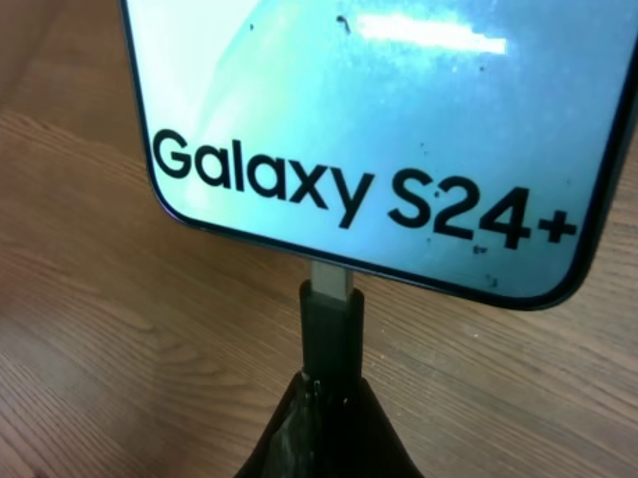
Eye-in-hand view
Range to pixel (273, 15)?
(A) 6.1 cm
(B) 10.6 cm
A
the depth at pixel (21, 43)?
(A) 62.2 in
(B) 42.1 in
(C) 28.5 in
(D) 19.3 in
C
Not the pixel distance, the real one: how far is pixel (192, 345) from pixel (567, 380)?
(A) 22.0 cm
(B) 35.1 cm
B
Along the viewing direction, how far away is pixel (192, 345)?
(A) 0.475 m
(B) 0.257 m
A
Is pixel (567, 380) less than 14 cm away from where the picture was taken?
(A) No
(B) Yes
A
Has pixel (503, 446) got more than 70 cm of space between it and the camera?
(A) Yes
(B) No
B
